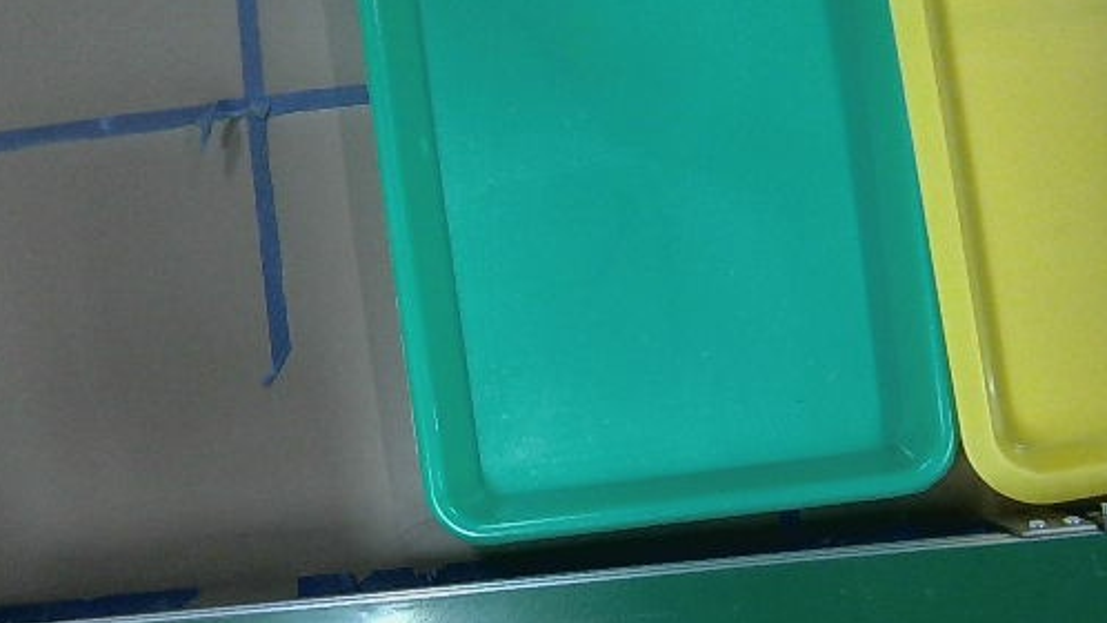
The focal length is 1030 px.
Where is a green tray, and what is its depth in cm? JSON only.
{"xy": [661, 254], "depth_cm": 49.8}
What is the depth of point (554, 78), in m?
0.495
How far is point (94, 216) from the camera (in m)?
0.514
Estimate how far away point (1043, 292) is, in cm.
49.1
